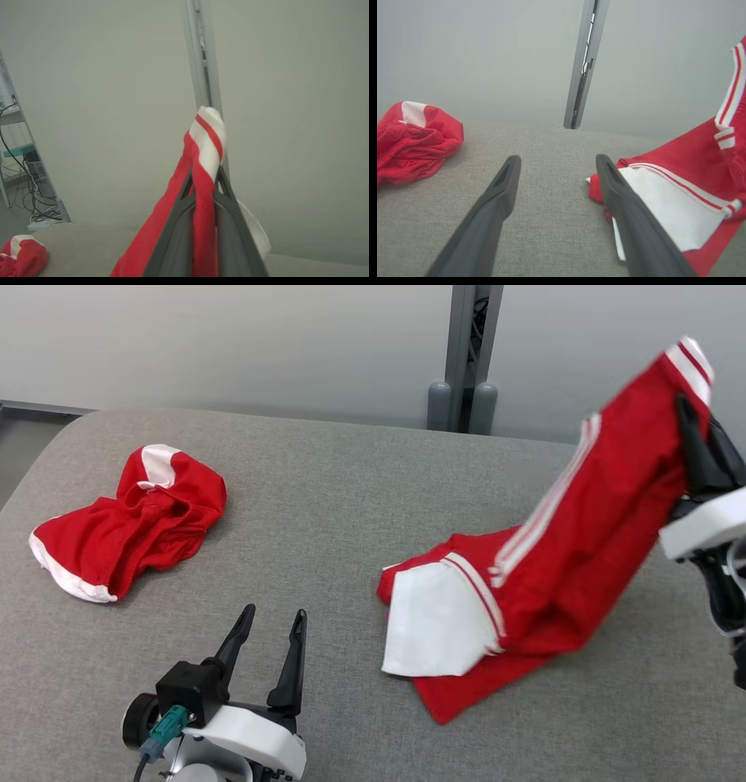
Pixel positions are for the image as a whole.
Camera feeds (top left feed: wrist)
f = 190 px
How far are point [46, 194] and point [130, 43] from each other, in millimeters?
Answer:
The distance is about 1376mm.
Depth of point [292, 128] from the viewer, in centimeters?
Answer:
Estimated at 45.3cm.
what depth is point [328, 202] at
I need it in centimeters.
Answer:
Roughly 45.1cm from the viewpoint.
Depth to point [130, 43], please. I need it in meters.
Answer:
Depth: 0.587m.
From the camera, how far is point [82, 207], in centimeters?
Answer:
96.4cm.
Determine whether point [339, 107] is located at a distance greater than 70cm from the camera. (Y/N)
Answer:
N.
